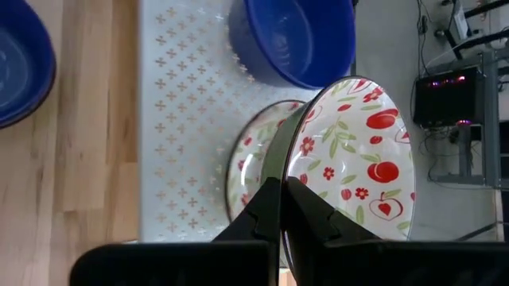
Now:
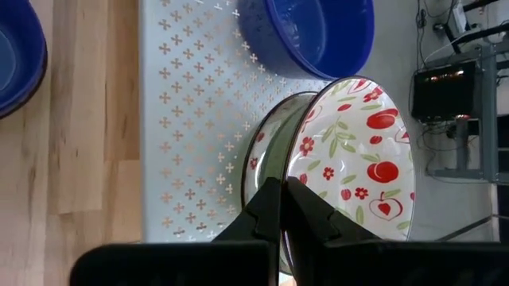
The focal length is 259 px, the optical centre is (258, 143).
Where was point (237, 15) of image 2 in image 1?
[227, 30]
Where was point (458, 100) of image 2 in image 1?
[460, 106]
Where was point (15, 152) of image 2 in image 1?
[25, 155]
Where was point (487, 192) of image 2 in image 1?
[492, 198]
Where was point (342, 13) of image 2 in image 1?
[326, 26]
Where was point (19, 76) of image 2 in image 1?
[31, 85]
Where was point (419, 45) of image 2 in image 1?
[420, 51]
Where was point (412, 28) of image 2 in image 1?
[413, 34]
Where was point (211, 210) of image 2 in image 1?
[201, 208]
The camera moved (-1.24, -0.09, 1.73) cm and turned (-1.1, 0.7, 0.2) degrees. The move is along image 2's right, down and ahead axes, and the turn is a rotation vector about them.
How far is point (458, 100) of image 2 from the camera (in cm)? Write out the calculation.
Same point in image 1: (460, 106)
Lens distortion: small
Corrected for the turn = (460, 106) rotated by (1.1, -0.7, -0.2) degrees = (455, 101)
Disparity in x = 455 - 458 = -3 px, too small to triangulate
Estimated depth: about 233.4 cm
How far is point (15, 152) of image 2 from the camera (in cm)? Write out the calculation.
Same point in image 1: (25, 155)
Lens distortion: small
Corrected for the turn = (25, 155) rotated by (1.1, -0.7, -0.2) degrees = (19, 151)
Disparity in x = 19 - 15 = 4 px, too small to triangulate
Estimated depth: about 22.3 cm
